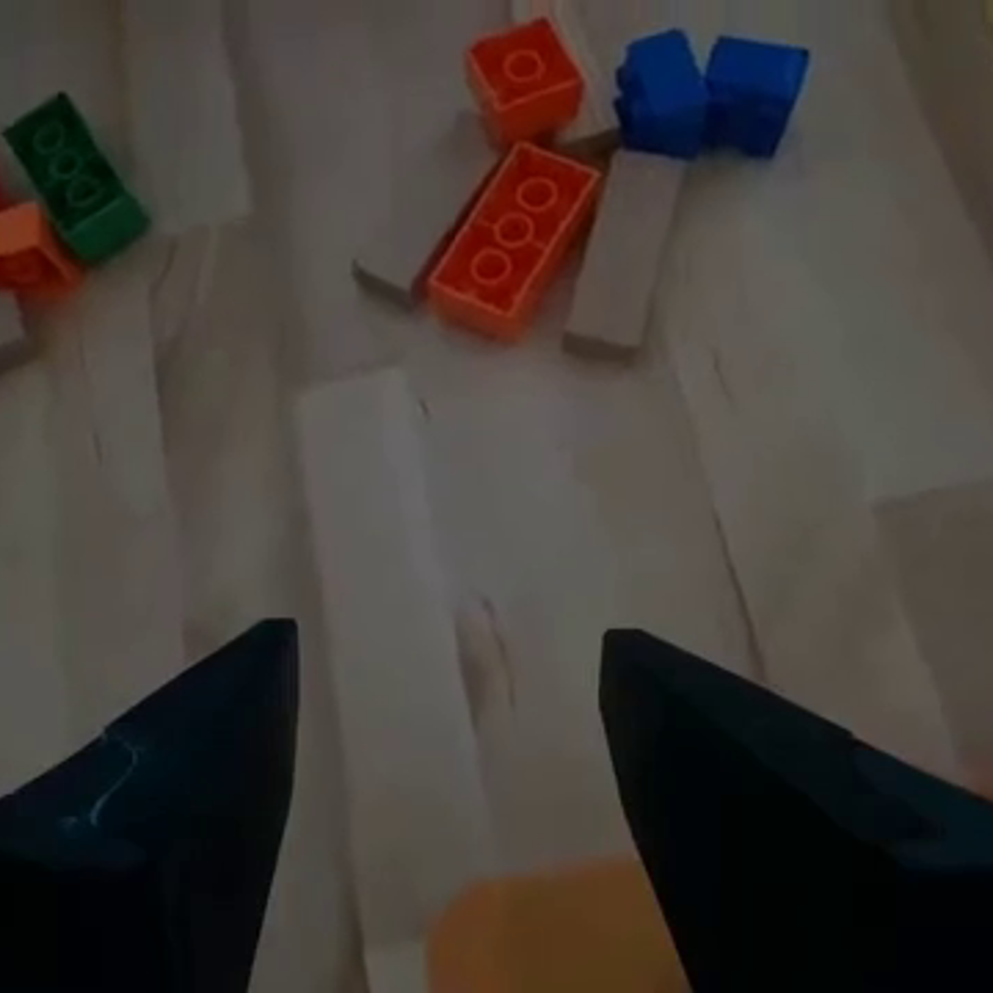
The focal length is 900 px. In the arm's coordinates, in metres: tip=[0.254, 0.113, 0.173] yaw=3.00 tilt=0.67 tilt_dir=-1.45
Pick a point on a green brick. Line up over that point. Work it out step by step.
Green brick: at (73, 169)
Spot straight below the gripper: (529, 721)
Gap right in the picture ≈ -0.168 m
Gap up in the picture ≈ 0.212 m
Picture right, in the arm's axes = (cos(yaw), sin(yaw)) = (cos(3.00), sin(3.00)) = (-0.990, 0.141)
Picture up, in the arm's axes = (-sin(yaw), cos(yaw)) = (-0.141, -0.990)
Move = gap right × picture right + gap up × picture up = -0.168 × (-0.990, 0.141) + 0.212 × (-0.141, -0.990) = (0.136, -0.234) m
Goal = tip + move = (0.254, 0.113) + (0.136, -0.234) = (0.390, -0.121) m
Length of the move = √(0.136² + (-0.234)²) = 0.271 m
Lined up before the move (within 0.02 m)? 0.271 ≥ 0.02, so no
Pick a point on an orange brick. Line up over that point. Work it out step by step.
Orange brick: at (514, 235)
Spot straight below the gripper: (529, 721)
Gap right in the picture ≈ 0.003 m
Gap up in the picture ≈ 0.166 m
Picture right, in the arm's axes = (cos(yaw), sin(yaw)) = (cos(3.00), sin(3.00)) = (-0.990, 0.141)
Picture up, in the arm's axes = (-sin(yaw), cos(yaw)) = (-0.141, -0.990)
Move = gap right × picture right + gap up × picture up = 0.003 × (-0.990, 0.141) + 0.166 × (-0.141, -0.990) = (-0.026, -0.164) m
Goal = tip + move = (0.254, 0.113) + (-0.026, -0.164) = (0.228, -0.051) m
Length of the move = √((-0.026)² + (-0.164)²) = 0.166 m
Lined up before the move (within 0.02 m)? 0.166 ≥ 0.02, so no
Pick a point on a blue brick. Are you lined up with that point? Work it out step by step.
Blue brick: at (696, 89)
Spot straight below the gripper: (529, 721)
Gap right in the picture ≈ 0.068 m
Gap up in the picture ≈ 0.207 m
Picture right, in the arm's axes = (cos(yaw), sin(yaw)) = (cos(3.00), sin(3.00)) = (-0.990, 0.141)
Picture up, in the arm's axes = (-sin(yaw), cos(yaw)) = (-0.141, -0.990)
Move = gap right × picture right + gap up × picture up = 0.068 × (-0.990, 0.141) + 0.207 × (-0.141, -0.990) = (-0.097, -0.195) m
Goal = tip + move = (0.254, 0.113) + (-0.097, -0.195) = (0.157, -0.082) m
Length of the move = √((-0.097)² + (-0.195)²) = 0.218 m
Lined up (within 0.02 m)? 0.218 ≥ 0.02, so no
